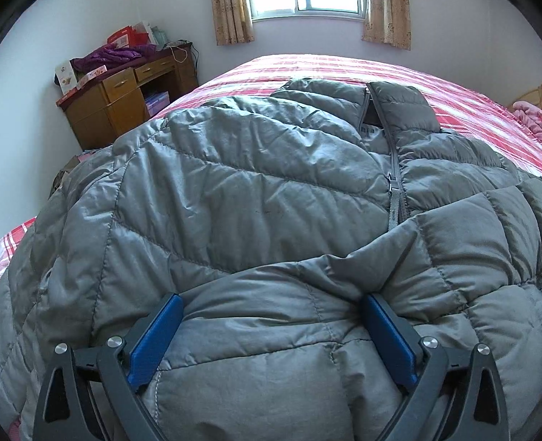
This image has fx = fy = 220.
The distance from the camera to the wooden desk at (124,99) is 100 cm.
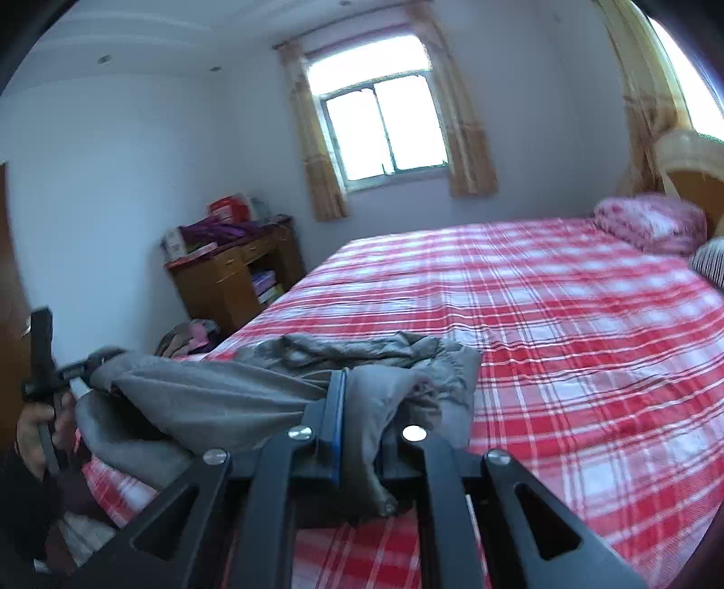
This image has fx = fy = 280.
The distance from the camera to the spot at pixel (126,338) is 149 cm.
